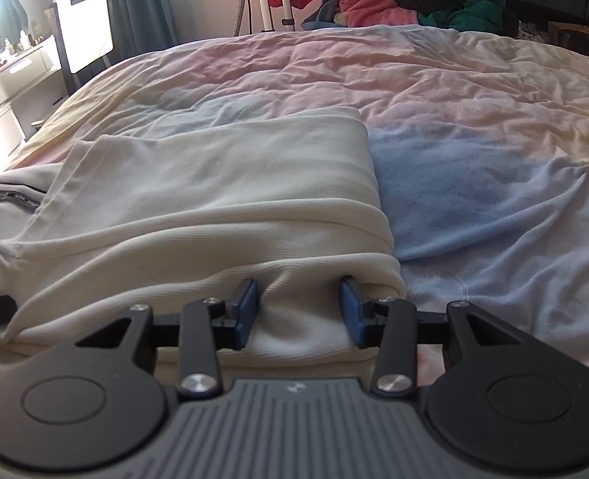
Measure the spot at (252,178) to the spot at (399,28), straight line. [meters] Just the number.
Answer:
0.507
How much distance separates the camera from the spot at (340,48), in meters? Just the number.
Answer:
0.465
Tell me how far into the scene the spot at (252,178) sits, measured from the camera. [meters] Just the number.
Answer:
0.190
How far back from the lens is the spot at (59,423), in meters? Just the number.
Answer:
0.044
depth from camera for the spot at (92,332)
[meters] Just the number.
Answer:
0.075
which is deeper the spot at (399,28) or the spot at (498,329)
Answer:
spot at (399,28)
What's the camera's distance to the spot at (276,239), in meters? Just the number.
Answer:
0.149
